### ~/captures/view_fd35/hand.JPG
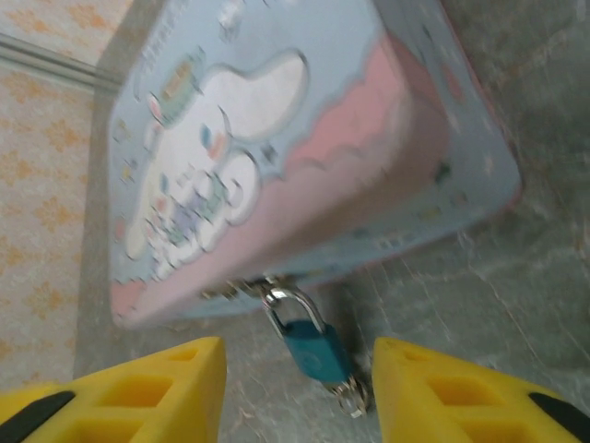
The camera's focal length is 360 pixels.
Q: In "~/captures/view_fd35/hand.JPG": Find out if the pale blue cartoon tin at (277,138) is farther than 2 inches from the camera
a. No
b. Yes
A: b
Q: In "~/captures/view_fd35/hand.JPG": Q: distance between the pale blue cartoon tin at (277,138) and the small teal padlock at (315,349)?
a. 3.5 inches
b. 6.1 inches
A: a
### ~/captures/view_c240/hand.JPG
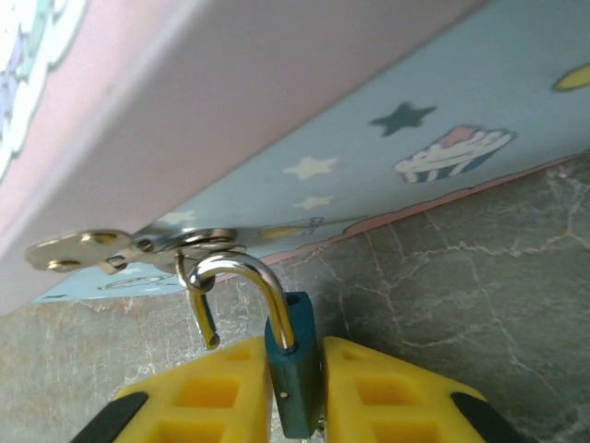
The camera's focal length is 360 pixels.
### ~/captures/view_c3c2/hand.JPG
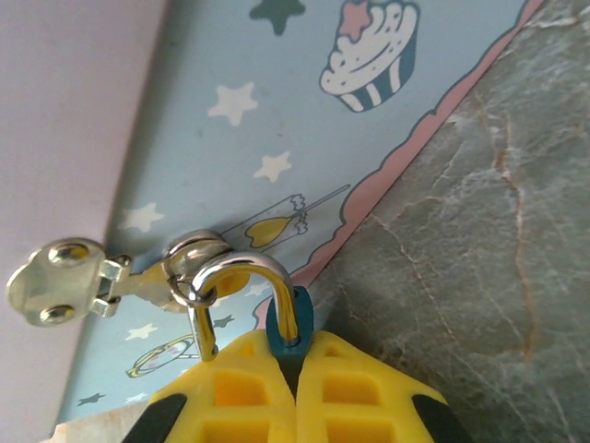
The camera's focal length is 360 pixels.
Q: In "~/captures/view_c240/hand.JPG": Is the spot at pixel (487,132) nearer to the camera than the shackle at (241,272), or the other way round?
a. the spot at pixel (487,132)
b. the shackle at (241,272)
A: a
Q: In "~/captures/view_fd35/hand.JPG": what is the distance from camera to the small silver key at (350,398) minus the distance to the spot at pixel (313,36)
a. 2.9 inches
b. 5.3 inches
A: a
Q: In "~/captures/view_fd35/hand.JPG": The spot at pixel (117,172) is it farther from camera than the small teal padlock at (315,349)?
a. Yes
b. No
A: a
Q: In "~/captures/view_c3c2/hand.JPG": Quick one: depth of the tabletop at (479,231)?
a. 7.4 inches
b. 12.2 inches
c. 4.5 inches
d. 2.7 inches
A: d
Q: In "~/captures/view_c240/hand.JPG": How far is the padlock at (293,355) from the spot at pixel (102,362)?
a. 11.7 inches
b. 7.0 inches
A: b
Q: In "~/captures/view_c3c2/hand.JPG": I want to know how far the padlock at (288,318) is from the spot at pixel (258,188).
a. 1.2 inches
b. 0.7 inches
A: a
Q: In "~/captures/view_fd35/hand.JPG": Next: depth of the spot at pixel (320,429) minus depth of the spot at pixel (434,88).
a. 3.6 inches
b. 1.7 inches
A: a
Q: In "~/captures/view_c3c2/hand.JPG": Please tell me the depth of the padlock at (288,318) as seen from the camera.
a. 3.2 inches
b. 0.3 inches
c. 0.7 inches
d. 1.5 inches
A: a
